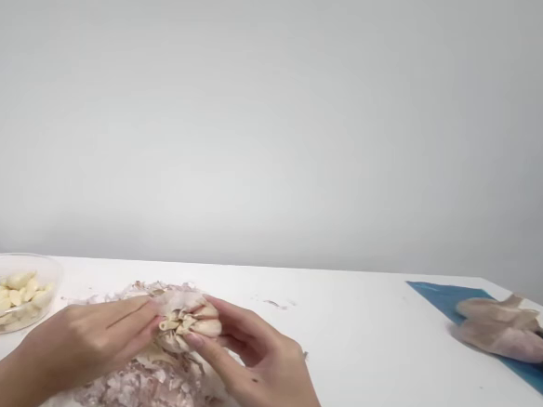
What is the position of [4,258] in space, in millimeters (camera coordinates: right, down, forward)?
(-403, 116, 344)

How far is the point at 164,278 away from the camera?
426mm

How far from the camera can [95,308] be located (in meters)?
0.18

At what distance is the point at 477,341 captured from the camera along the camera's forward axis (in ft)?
1.54

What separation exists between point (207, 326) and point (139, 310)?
0.06 metres

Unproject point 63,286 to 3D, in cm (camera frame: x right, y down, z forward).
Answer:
(-27.2, 15.6, 33.0)

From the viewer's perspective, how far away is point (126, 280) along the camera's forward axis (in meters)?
0.39

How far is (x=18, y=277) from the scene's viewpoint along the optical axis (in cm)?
24.9

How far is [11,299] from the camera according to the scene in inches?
9.02

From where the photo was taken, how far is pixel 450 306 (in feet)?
1.89

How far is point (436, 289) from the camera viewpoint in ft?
2.04

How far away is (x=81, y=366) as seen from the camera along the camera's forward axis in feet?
0.49

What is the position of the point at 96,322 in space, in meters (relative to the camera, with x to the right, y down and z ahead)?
(-0.105, 0.104, 0.161)
